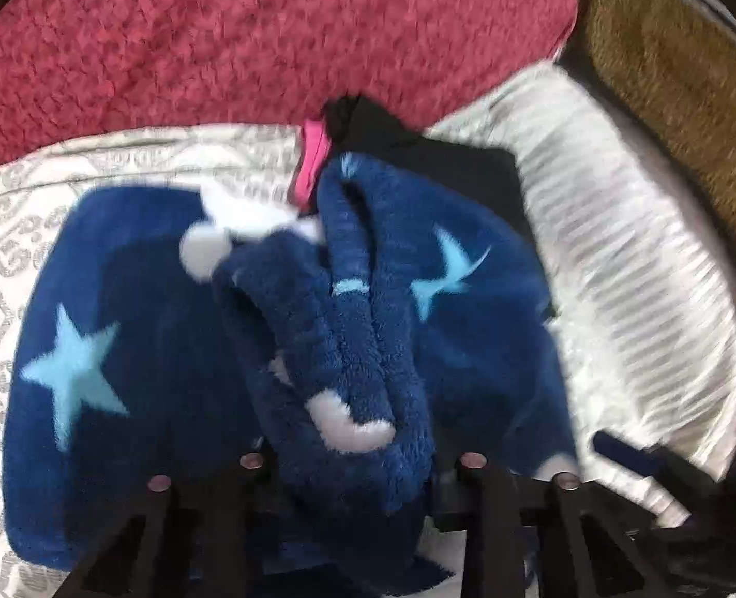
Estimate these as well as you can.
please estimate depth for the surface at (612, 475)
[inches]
The camera is 9.1 inches from the surface at (612, 475).
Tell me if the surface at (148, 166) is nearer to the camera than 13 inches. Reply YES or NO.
YES
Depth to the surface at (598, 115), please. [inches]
13.7 inches, roughly.
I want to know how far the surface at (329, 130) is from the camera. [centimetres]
Close to 28.5 centimetres.
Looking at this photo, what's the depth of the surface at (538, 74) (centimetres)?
35.2 centimetres, roughly.
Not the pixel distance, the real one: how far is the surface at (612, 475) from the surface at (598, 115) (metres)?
0.511 metres
